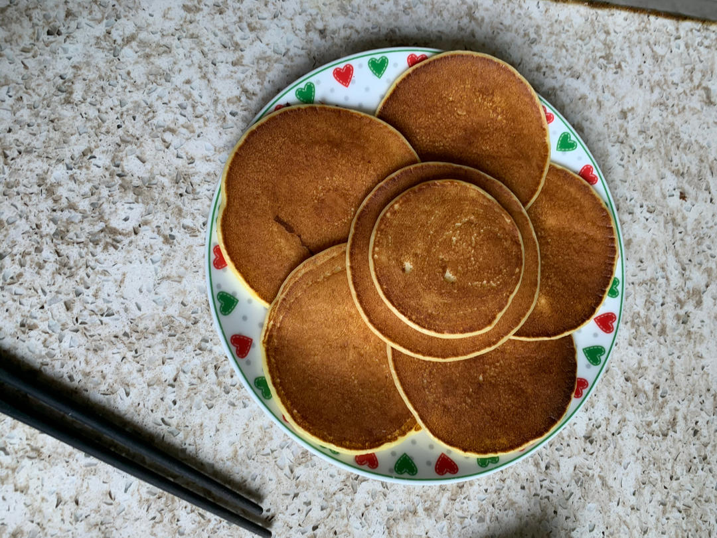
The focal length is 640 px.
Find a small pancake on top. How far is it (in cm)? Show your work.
Position in the image: (446, 258)
Edges: (410, 188), (484, 331)
Size in pixels = √((484 - 410)² + (331 - 188)²) = 161 px
Real size ≈ 8.2 cm
Depth = focal length · real size / size in pixels = 640 · 8.2 / 161 = 32.6 cm
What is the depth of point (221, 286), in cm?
33.7
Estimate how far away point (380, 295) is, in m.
0.32
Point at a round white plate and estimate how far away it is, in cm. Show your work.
Position in the image: (249, 313)
Edges: (342, 59), (457, 478)
Size in pixels = √((457 - 342)² + (478 - 59)²) = 434 px
Real size ≈ 23.5 cm
Depth = focal length · real size / size in pixels = 640 · 23.5 / 434 = 34.7 cm
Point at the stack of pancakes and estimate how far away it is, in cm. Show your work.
Position in the image: (419, 261)
Edges: (356, 112), (499, 453)
Size in pixels = √((499 - 356)² + (453 - 112)²) = 370 px
Real size ≈ 19.4 cm
Depth = focal length · real size / size in pixels = 640 · 19.4 / 370 = 33.6 cm
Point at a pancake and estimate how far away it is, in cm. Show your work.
Position in the image: (330, 362)
Edges: (295, 270), (365, 451)
Size in pixels = √((365 - 295)² + (451 - 270)²) = 194 px
Real size ≈ 10.1 cm
Depth = focal length · real size / size in pixels = 640 · 10.1 / 194 = 33.3 cm
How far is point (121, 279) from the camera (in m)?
0.36
